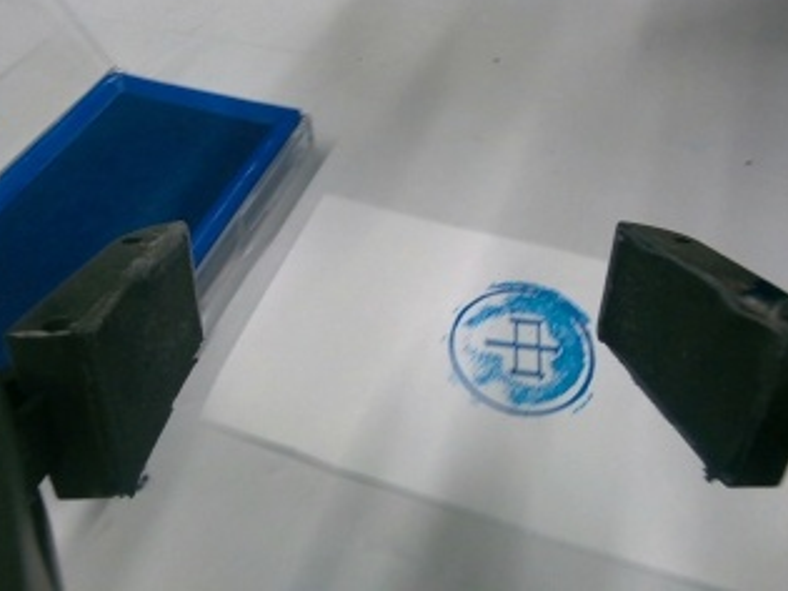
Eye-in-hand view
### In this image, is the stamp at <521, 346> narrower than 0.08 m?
yes

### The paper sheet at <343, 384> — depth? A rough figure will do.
It's roughly 15 cm from the lens.

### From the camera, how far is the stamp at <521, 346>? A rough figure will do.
The camera is 15 cm from the stamp at <521, 346>.

